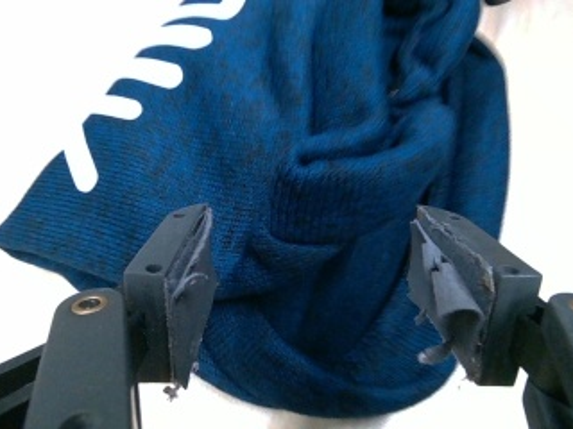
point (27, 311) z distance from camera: 0.149 m
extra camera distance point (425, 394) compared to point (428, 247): 0.035 m
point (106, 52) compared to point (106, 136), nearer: point (106, 136)
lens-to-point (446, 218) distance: 0.093 m
